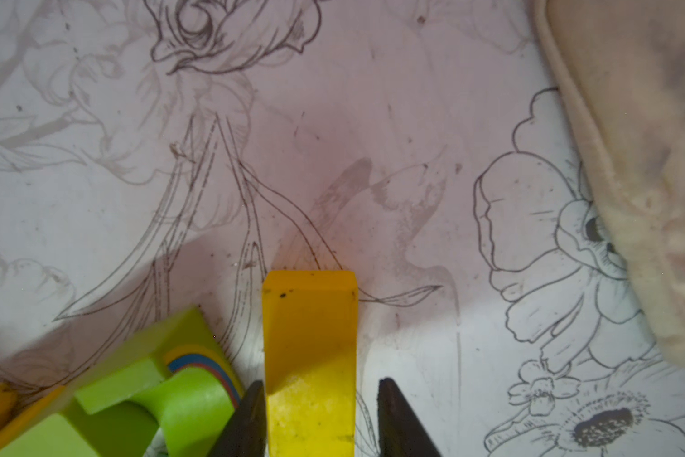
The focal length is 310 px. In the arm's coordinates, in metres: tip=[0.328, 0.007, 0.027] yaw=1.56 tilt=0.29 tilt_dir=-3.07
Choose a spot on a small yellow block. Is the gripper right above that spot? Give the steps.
Small yellow block: at (309, 335)
Going straight down, the gripper lands at: (323, 398)
Gap right in the picture ≈ -0.004 m
Gap up in the picture ≈ 0.020 m
Picture right, in the arm's axes = (cos(yaw), sin(yaw)) = (cos(1.56), sin(1.56)) = (0.011, 1.000)
Picture up, in the arm's axes = (-sin(yaw), cos(yaw)) = (-1.000, 0.011)
Move = gap right · picture right + gap up · picture up = -0.004 · (0.011, 1.000) + 0.020 · (-1.000, 0.011) = (-0.020, -0.004) m
New position = tip + move = (0.328, 0.007) + (-0.020, -0.004) = (0.308, 0.003) m
Distance to move = √((-0.020)² + (-0.004)²) = 0.02040 m
Lined up (within 0.02 m)? 0.02040 ≥ 0.02, so no
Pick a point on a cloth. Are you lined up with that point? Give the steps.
Cloth: at (671, 146)
Going straight down, the gripper lands at: (323, 398)
Gap right in the picture ≈ 0.100 m
Gap up in the picture ≈ 0.072 m
Picture right, in the arm's axes = (cos(yaw), sin(yaw)) = (cos(1.56), sin(1.56)) = (0.011, 1.000)
Picture up, in the arm's axes = (-sin(yaw), cos(yaw)) = (-1.000, 0.011)
Move = gap right · picture right + gap up · picture up = 0.100 · (0.011, 1.000) + 0.072 · (-1.000, 0.011) = (-0.071, 0.101) m
New position = tip + move = (0.328, 0.007) + (-0.071, 0.101) = (0.257, 0.108) m
Distance to move = √((-0.071)² + 0.101²) = 0.123 m
Lined up (within 0.02 m)? 0.123 ≥ 0.02, so no
